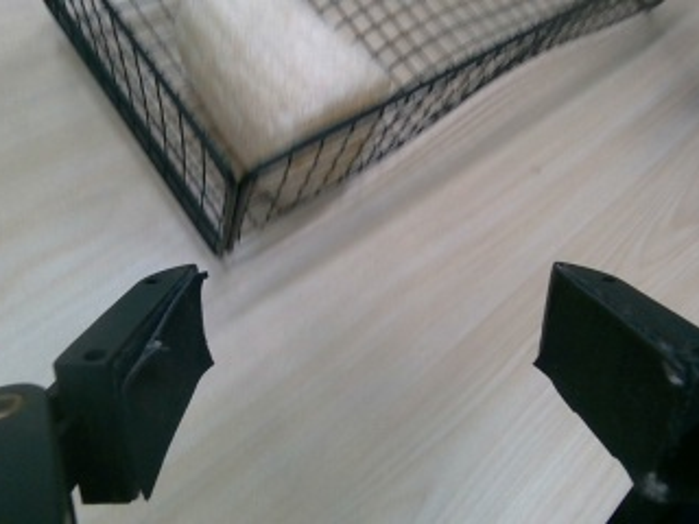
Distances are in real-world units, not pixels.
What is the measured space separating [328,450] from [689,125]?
1.077ft

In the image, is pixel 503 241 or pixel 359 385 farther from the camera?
pixel 503 241

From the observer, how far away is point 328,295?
21.8 cm

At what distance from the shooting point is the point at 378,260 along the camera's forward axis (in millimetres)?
231

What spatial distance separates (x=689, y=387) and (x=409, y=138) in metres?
0.209

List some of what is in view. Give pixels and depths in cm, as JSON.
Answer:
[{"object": "basket", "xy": [226, 212], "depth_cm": 15.9}, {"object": "cylinder", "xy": [282, 73], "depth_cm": 16.6}]

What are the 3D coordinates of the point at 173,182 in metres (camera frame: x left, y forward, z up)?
(0.077, 0.205, 0.035)

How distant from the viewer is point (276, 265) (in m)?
0.214

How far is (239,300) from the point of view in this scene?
204mm

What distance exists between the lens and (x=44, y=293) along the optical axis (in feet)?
0.591

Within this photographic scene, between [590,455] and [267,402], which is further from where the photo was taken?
[590,455]

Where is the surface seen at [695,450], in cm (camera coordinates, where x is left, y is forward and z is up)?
(-4.9, 6.8, -2.7)

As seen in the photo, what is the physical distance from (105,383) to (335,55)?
5.67 inches

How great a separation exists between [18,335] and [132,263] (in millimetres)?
49

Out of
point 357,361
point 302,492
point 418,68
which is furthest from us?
point 418,68

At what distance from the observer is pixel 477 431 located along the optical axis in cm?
22.3

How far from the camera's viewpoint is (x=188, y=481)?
0.179m

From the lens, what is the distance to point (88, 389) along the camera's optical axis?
62 mm
